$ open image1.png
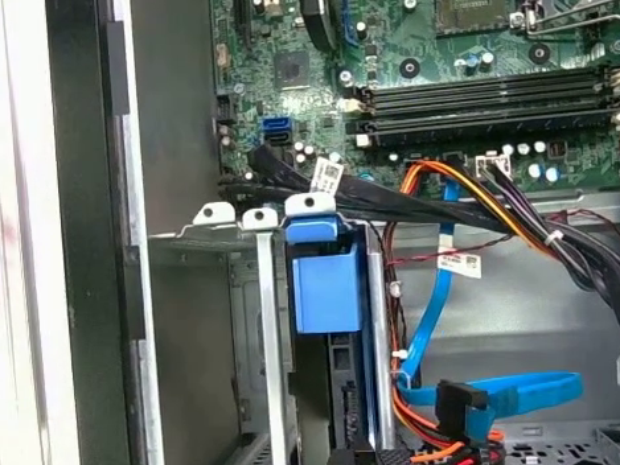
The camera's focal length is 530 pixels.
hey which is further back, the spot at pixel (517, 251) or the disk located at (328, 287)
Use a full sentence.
Of the pair the spot at pixel (517, 251) and the disk located at (328, 287), the one farther out is the spot at pixel (517, 251).
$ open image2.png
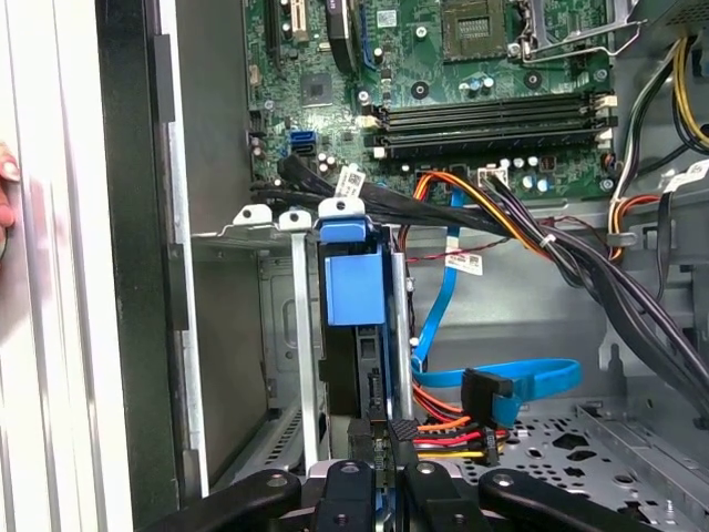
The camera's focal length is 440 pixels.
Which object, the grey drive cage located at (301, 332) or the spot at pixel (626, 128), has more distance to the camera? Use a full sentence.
Comparing the spot at pixel (626, 128) and the grey drive cage located at (301, 332), the more distant object is the spot at pixel (626, 128).
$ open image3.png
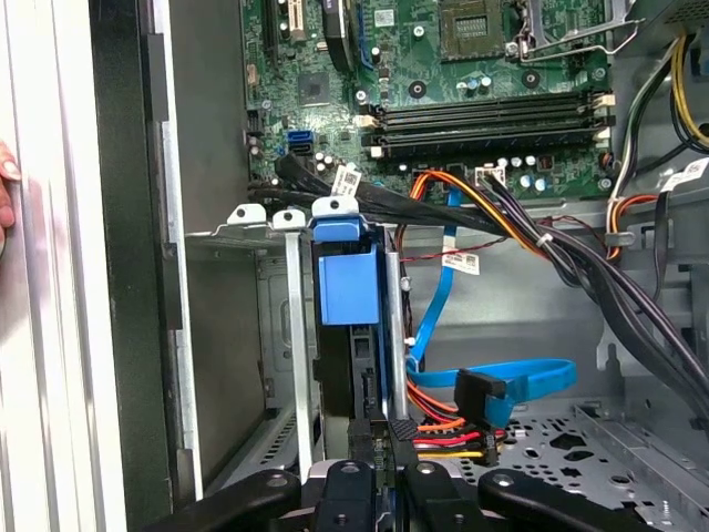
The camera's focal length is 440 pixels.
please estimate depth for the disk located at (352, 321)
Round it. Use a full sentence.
In this image, the depth of the disk located at (352, 321) is roughly 17 centimetres.
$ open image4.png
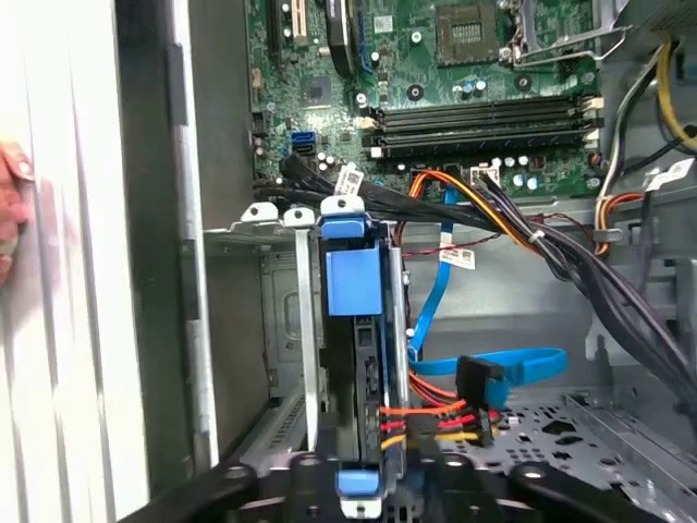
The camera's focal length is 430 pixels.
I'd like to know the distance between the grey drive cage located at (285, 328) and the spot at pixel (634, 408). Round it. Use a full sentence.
Between the grey drive cage located at (285, 328) and the spot at pixel (634, 408), the distance is 25 centimetres.
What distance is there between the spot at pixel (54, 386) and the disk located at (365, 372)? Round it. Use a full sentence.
The distance from the spot at pixel (54, 386) to the disk located at (365, 372) is 32 centimetres.
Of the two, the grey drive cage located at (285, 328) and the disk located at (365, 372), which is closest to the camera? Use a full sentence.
Checking the grey drive cage located at (285, 328) against the disk located at (365, 372), the one with less depth is the disk.
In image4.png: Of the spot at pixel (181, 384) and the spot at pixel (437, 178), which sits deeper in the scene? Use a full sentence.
When the spot at pixel (181, 384) and the spot at pixel (437, 178) are compared by camera distance, the farther is the spot at pixel (437, 178).
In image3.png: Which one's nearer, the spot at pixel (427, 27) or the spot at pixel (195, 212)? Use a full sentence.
The nearer to the camera, of the spot at pixel (427, 27) and the spot at pixel (195, 212), is the spot at pixel (195, 212).
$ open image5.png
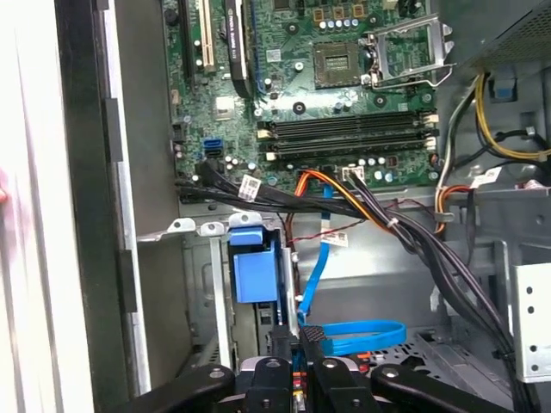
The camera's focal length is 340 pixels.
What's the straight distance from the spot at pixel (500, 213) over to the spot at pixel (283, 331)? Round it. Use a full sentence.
distance from the spot at pixel (500, 213) to the spot at pixel (283, 331) is roughly 18 centimetres
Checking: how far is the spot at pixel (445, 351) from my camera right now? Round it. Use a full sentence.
The distance from the camera to the spot at pixel (445, 351) is 30 centimetres.
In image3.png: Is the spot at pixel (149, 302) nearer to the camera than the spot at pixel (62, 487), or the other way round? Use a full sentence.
Looking at the spot at pixel (62, 487) and the spot at pixel (149, 302), the camera sits closer to the spot at pixel (149, 302).
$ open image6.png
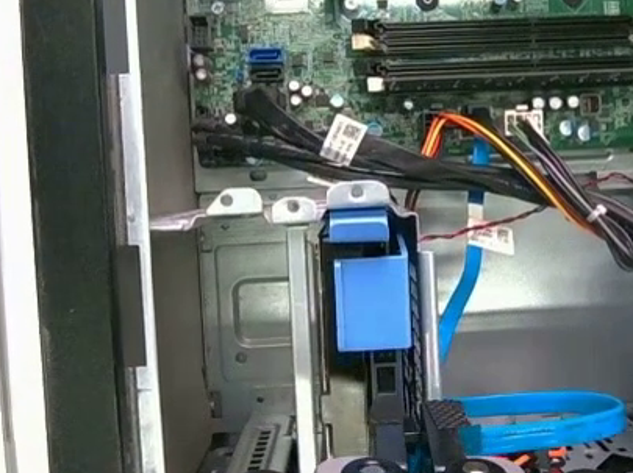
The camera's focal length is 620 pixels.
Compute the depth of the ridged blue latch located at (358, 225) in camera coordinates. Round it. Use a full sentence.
The camera's distance to the ridged blue latch located at (358, 225) comes out to 17 centimetres.
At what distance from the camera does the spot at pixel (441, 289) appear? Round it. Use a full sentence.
The distance between the lens and the spot at pixel (441, 289) is 33 centimetres.
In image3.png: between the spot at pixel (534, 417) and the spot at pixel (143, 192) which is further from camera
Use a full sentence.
Of the spot at pixel (534, 417) and the spot at pixel (143, 192), the more distant from the viewpoint is the spot at pixel (534, 417).
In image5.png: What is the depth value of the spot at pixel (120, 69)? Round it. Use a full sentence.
The spot at pixel (120, 69) appears at a camera distance of 17 centimetres.
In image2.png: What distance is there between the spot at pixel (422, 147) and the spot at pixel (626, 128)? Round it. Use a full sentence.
The distance separating the spot at pixel (422, 147) and the spot at pixel (626, 128) is roughly 14 centimetres.
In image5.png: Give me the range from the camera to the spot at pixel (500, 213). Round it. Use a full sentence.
The scene depth at the spot at pixel (500, 213) is 23 centimetres.
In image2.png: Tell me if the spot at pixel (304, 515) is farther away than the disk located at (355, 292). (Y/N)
N
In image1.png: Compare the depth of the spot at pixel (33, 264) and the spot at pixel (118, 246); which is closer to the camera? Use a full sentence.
Of the two, the spot at pixel (33, 264) and the spot at pixel (118, 246), the one nearest the camera is the spot at pixel (118, 246).
